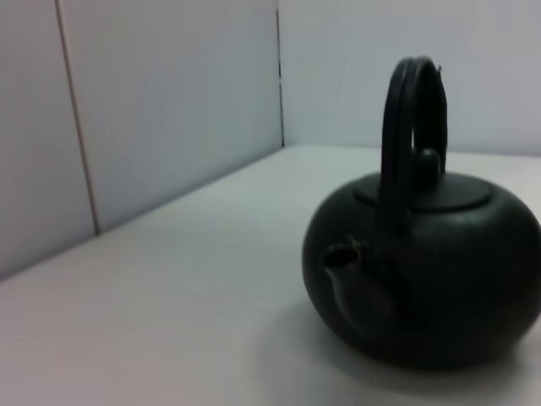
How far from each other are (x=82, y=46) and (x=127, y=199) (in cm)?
15.3

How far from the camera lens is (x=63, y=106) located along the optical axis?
452 millimetres

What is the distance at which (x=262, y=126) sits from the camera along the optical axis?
76.5cm

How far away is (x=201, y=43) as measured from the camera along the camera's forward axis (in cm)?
61.3

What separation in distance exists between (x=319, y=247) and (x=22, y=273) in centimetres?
27.6

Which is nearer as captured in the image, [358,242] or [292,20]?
[358,242]

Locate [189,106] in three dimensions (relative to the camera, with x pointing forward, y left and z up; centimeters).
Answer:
(60.7, 8.8, 11.6)

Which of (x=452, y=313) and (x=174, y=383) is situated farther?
(x=174, y=383)

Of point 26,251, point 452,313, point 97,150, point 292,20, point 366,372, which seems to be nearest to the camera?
point 452,313

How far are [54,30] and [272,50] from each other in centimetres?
38.8

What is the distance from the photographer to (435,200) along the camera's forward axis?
26.2 cm

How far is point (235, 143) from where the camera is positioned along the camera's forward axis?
703mm

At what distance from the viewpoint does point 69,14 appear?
446 mm

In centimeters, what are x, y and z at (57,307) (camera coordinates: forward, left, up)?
(37.1, 14.8, -7.3)

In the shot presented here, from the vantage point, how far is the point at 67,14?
1.458 feet

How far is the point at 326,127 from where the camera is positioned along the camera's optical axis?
2.619 feet

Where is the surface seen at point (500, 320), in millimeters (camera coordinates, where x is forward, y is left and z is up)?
(249, -113, -55)

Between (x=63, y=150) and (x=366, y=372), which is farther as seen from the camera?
(x=63, y=150)

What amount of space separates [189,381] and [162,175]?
1.089ft

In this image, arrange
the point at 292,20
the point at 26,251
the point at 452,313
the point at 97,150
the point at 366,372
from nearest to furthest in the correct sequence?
the point at 452,313 → the point at 366,372 → the point at 26,251 → the point at 97,150 → the point at 292,20

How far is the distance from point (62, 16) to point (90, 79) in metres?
0.057

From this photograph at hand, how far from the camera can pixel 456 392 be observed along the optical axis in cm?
25.9

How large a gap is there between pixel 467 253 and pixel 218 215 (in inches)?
12.80
